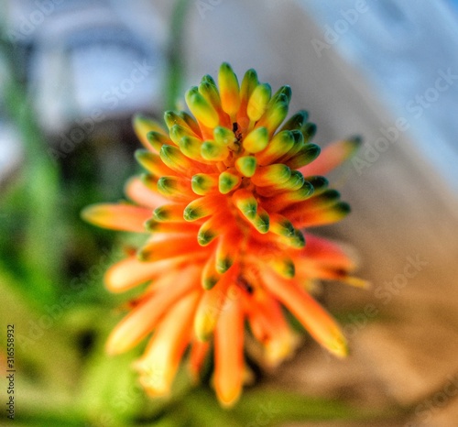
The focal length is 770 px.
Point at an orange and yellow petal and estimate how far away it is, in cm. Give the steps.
Position in the image: (117, 216)
Edges: (81, 213), (147, 219)
Size in the image = √((147 - 81)² + (219 - 213)²) = 66 px
True size ≈ 1.8 cm
Distance = focal length · true size / size in the image = 770 · 1.8 / 66 = 21.0 cm
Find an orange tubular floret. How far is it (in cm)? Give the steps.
Position in the image: (229, 353)
Edges: (227, 406), (229, 288)
Size in the image = √((229 - 227)² + (406 - 288)²) = 118 px
True size ≈ 3.3 cm
Distance = focal length · true size / size in the image = 770 · 3.3 / 118 = 21.5 cm
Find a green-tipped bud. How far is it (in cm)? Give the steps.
Position in the image: (228, 90)
Edges: (224, 62), (233, 115)
Size in the image = √((233 - 224)² + (115 - 62)²) = 54 px
True size ≈ 1.3 cm
Distance = focal length · true size / size in the image = 770 · 1.3 / 54 = 18.5 cm
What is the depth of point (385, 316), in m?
0.301
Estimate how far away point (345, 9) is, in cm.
31.1
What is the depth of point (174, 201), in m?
0.192
